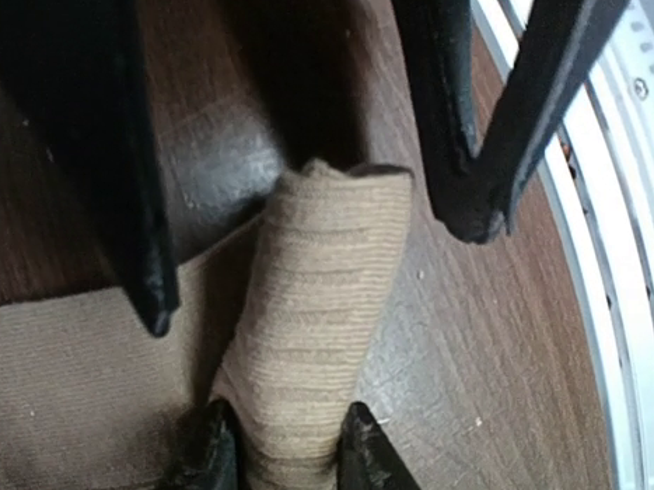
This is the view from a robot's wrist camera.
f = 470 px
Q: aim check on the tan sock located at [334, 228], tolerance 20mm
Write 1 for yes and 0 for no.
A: 0
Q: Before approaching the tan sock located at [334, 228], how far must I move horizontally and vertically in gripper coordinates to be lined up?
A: 7mm right and 47mm up
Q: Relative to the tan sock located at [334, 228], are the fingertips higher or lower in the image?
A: lower
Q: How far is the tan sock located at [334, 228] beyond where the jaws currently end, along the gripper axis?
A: ~6mm
